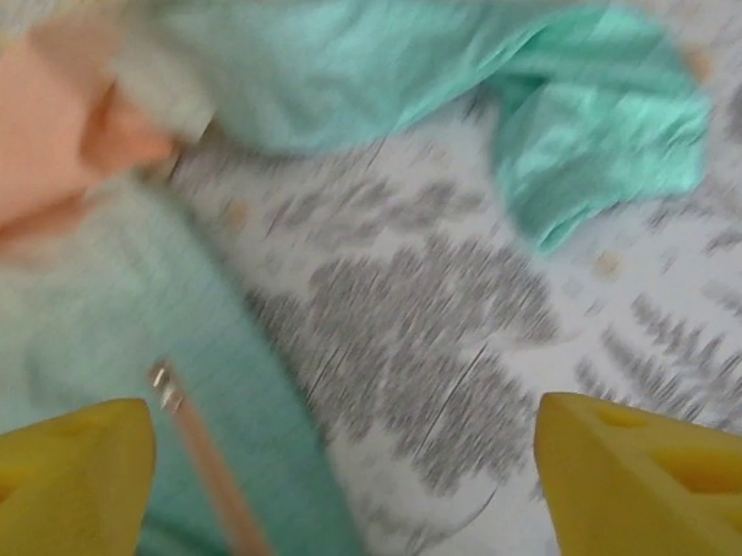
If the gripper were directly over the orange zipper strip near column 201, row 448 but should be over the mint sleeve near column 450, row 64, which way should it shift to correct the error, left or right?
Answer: right
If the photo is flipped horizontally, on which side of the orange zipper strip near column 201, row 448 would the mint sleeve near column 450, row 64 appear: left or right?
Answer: left
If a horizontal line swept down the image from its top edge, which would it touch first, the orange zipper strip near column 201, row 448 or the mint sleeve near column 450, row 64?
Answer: the mint sleeve
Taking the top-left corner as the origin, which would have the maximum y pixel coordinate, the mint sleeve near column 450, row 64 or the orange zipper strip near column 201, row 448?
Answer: the orange zipper strip
